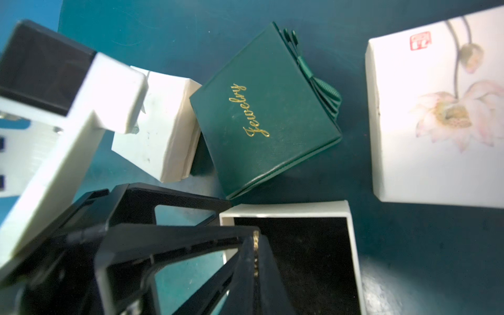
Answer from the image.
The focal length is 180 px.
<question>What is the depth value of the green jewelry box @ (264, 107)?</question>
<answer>approx. 12 cm</answer>
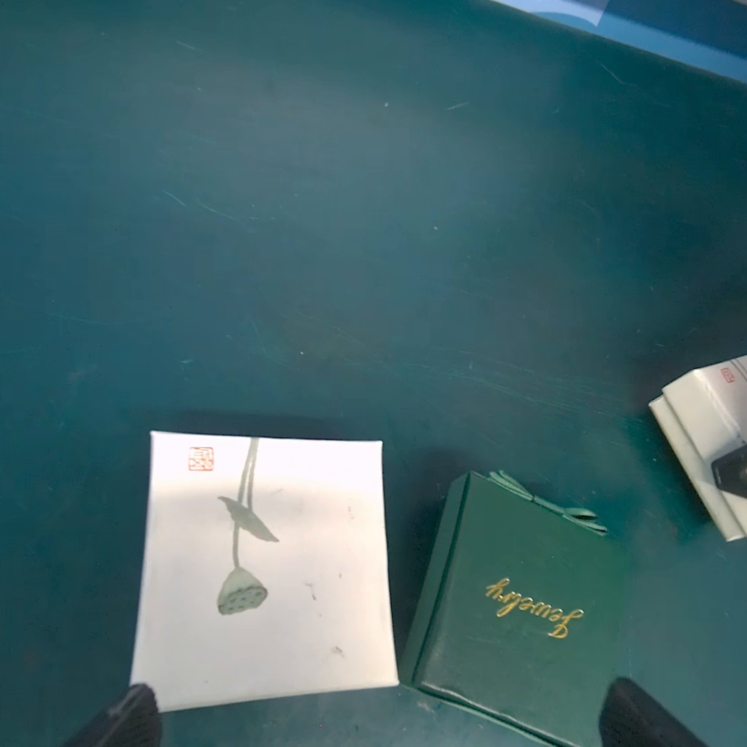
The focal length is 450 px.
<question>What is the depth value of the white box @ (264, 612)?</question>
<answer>approx. 15 cm</answer>
